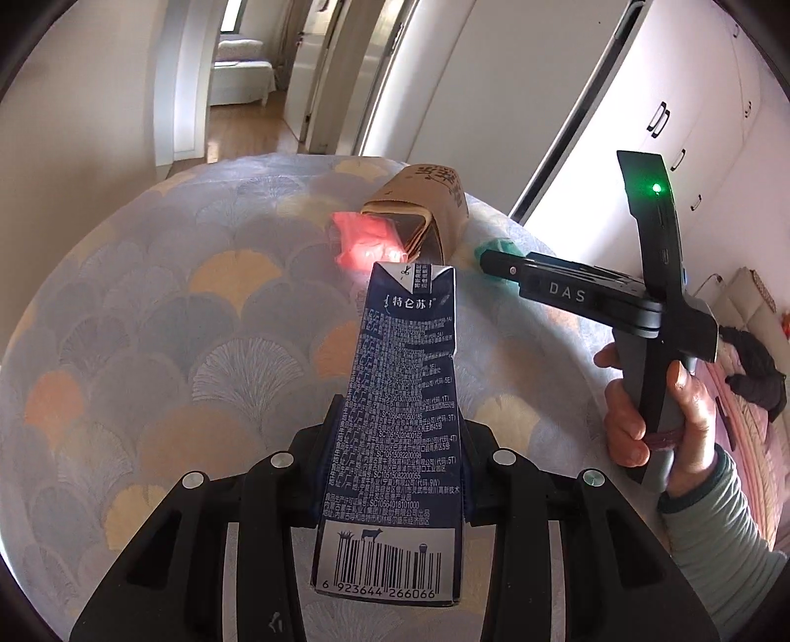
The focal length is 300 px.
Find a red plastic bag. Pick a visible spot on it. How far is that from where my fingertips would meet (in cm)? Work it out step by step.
Where the fingertips would meet: pixel (394, 405), depth: about 13.1 cm
Red plastic bag: pixel (369, 239), depth: about 18.8 cm
Forward = object depth - fingertip depth = 18.8 - 13.1 = 5.7 cm
Right of the fingertips: about -1.6 cm
Down from the fingertips: about -9.0 cm
Distance = sqrt(forward^2 + right^2 + down^2) = sqrt(5.7^2 + (-1.6)^2 + (-9.0)^2) = 10.8 cm
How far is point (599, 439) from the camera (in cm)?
18.2
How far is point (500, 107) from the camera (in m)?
0.626
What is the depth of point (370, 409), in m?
0.092
